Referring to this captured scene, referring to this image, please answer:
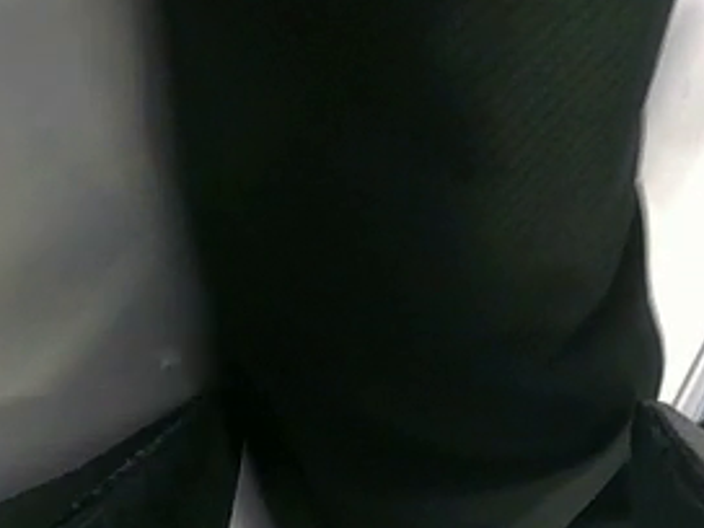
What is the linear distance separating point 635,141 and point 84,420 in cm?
7.7

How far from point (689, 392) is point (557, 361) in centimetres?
35.3

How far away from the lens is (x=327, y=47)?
105mm

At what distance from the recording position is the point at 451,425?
0.14 m

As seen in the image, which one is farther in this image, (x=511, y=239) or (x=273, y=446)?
(x=273, y=446)

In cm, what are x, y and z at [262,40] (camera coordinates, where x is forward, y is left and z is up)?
(10.8, 0.9, 2.3)

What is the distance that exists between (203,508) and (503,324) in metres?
0.05

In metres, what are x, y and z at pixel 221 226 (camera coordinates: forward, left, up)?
(0.131, 0.016, 0.005)

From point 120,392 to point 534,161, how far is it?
62mm

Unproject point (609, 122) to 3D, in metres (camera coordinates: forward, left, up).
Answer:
(0.114, -0.030, 0.016)

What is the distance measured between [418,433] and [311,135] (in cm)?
4.9

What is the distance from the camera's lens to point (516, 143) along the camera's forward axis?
0.357 feet

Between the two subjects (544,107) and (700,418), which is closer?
(544,107)

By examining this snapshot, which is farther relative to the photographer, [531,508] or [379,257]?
[531,508]

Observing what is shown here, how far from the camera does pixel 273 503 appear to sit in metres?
0.17

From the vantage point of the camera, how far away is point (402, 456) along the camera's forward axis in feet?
0.47

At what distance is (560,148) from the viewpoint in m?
0.11

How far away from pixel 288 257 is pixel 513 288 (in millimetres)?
28

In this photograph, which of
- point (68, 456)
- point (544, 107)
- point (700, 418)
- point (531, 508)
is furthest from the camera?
point (700, 418)

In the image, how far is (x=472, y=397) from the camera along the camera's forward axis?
5.37 inches

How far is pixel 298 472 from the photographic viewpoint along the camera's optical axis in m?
0.15

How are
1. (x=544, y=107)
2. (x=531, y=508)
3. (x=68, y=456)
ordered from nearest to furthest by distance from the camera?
(x=544, y=107) < (x=68, y=456) < (x=531, y=508)

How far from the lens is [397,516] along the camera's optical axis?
0.15 m
